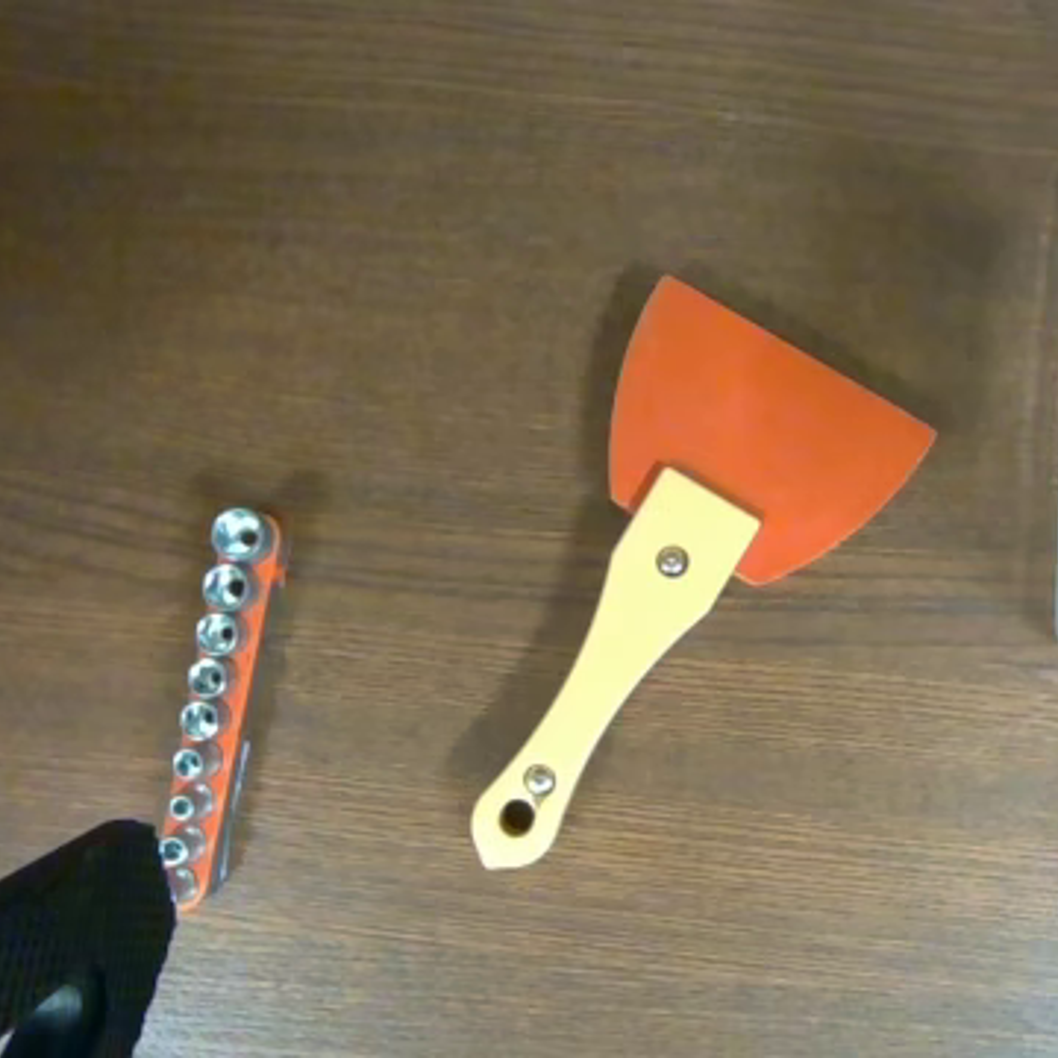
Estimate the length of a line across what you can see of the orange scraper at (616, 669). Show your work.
Physical size: about 17.9 cm
Endpoints: (501, 868), (801, 352)
Size in pixels = sqrt((801 - 501)^2 + (868 - 352)^2) = 597 px
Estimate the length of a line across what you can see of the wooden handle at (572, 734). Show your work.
Physical size: about 12.7 cm
Endpoints: (494, 868), (712, 495)
Size in pixels = sqrt((712 - 494)^2 + (868 - 495)^2) = 432 px
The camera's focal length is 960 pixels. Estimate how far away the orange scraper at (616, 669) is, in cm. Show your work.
Depth = focal length * physical size / size in pixels = 960 * 17.9 / 597 = 28.8 cm
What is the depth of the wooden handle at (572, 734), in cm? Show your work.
Depth = focal length * physical size / size in pixels = 960 * 12.7 / 432 = 28.2 cm
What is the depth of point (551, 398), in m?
0.309
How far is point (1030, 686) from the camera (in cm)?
29.5
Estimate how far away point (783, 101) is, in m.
0.321
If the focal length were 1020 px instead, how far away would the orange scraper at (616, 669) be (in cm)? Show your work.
Depth = focal length * physical size / size in pixels = 1020 * 17.9 / 597 = 30.6 cm
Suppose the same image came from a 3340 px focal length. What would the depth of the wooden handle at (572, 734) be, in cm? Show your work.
Depth = focal length * physical size / size in pixels = 3340 * 12.7 / 432 = 98.2 cm
